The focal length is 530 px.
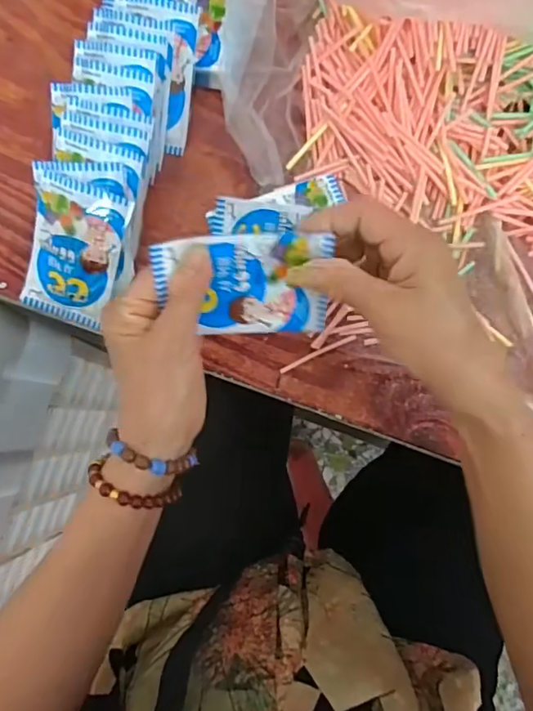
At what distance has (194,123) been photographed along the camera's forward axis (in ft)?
1.401

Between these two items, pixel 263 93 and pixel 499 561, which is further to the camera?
pixel 263 93

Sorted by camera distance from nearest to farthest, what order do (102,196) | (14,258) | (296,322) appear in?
(296,322) → (102,196) → (14,258)

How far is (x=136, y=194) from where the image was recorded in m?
0.387

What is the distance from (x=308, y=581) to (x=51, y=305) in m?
0.307

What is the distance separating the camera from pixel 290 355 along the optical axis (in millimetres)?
413

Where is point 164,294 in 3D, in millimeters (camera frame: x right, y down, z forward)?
(-58, -35, 306)

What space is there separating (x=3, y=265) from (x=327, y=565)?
0.366 metres

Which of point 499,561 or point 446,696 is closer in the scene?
point 499,561

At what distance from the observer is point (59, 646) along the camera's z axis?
0.328 m

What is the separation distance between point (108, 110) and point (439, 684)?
0.500 meters

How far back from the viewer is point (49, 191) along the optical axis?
14.83 inches

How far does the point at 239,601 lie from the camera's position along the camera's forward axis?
1.416ft

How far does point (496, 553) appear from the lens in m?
0.329

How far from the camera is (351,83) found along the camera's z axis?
408 millimetres

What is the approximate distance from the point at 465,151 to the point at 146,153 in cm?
24.9

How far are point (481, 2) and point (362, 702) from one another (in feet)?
1.536

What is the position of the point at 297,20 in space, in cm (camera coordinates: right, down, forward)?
(2.4, -26.5, 42.2)

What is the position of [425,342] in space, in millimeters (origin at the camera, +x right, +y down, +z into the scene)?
(84, -7, 284)

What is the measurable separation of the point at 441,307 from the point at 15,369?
1.296 ft

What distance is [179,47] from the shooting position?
15.67 inches

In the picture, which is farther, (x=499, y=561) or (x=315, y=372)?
(x=315, y=372)

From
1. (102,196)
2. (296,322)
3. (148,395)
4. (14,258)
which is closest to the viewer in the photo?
(148,395)
